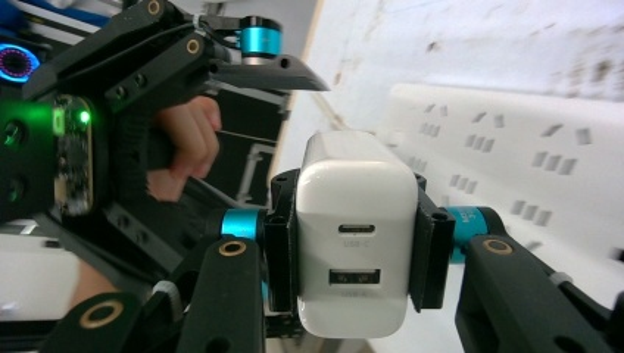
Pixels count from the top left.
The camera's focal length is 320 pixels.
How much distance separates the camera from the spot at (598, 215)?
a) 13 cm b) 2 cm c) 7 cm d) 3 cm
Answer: a
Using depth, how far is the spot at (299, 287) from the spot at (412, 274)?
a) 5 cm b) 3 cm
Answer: b
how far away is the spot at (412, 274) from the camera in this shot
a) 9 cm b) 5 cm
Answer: a
